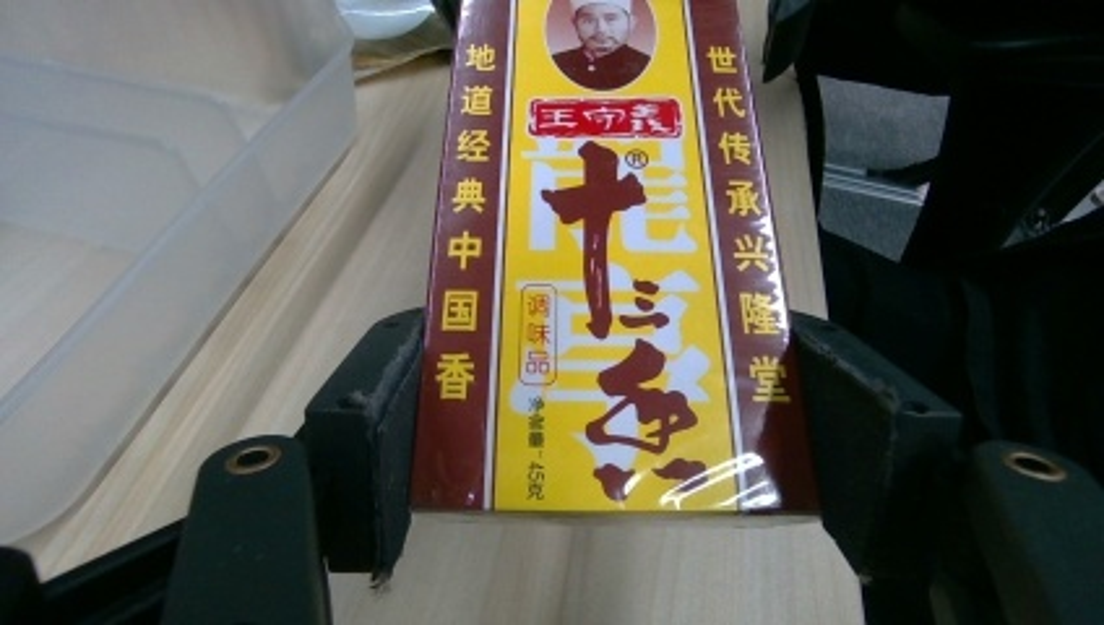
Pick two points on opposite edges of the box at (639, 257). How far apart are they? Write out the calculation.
Physical size: about 5.8 cm
Opposite edges: (433, 257), (777, 257)
Size in the image = 777 - 433 = 344 px
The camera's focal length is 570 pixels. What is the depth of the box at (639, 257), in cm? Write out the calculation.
Depth = focal length * physical size / size in the image = 570 * 5.8 / 344 = 9.6 cm
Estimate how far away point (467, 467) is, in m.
0.084
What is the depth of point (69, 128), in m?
0.181
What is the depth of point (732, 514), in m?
0.081
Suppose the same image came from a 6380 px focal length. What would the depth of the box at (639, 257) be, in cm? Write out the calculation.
Depth = focal length * physical size / size in the image = 6380 * 5.8 / 344 = 107.6 cm
